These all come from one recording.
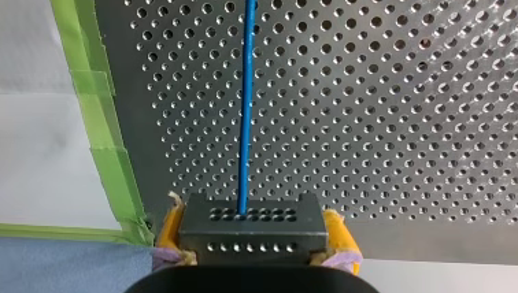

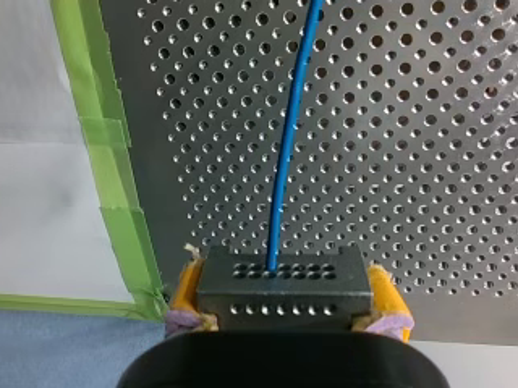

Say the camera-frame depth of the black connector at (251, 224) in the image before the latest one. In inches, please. 5 inches
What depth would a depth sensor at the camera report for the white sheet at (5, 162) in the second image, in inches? 19 inches
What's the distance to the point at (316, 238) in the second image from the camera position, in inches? 18 inches
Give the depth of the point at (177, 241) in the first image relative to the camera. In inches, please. 5 inches
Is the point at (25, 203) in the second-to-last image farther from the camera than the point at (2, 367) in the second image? No
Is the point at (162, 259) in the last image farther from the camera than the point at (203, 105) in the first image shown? Yes
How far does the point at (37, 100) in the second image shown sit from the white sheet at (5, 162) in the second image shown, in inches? 3 inches
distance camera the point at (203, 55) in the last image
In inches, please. 15 inches
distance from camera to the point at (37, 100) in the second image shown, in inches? 17 inches
